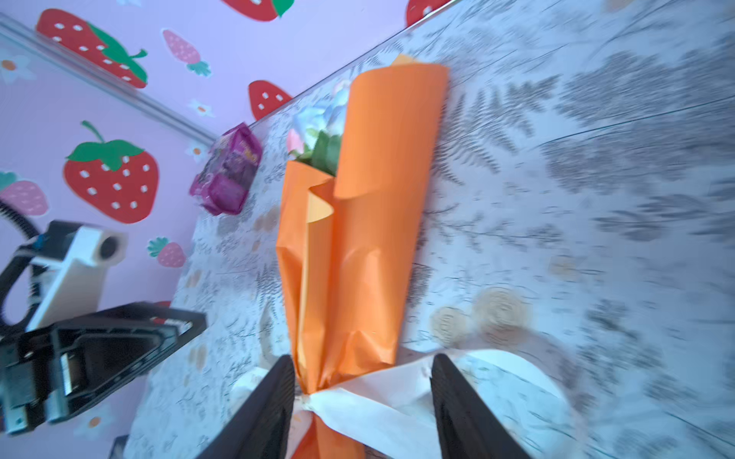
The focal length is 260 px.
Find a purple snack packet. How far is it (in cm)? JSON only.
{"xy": [220, 187], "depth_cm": 49.3}
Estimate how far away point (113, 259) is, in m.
0.247
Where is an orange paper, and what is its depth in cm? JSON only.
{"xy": [350, 218], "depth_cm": 21.4}
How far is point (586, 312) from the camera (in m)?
0.162
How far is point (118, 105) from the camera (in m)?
0.631
